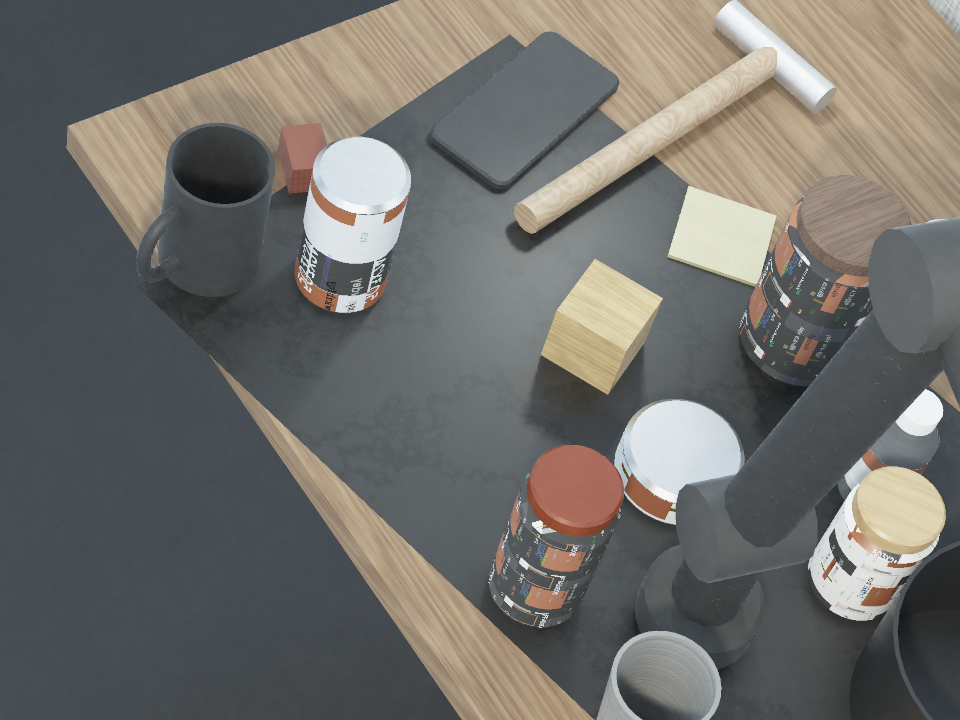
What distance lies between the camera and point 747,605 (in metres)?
1.436

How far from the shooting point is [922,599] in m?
1.475

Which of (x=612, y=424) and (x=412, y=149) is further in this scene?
(x=412, y=149)

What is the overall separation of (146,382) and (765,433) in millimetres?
1079

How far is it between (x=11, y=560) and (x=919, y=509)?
1.195m

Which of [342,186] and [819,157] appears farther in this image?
[819,157]

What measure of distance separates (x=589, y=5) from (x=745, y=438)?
41.0 centimetres

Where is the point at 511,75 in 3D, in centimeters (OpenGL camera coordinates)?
(2.4, 21.8, -169.4)

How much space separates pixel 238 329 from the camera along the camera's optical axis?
5.013 feet

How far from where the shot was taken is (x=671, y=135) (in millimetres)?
1674

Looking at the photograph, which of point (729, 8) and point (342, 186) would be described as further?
point (729, 8)

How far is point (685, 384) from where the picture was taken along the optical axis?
1.570 m

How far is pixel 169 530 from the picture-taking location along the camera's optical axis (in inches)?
93.39

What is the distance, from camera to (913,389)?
3.728 ft

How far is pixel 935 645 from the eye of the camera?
1481mm

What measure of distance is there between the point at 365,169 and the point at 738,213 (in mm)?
333

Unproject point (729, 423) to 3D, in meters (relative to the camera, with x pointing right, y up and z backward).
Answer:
(0.176, -0.045, -1.558)
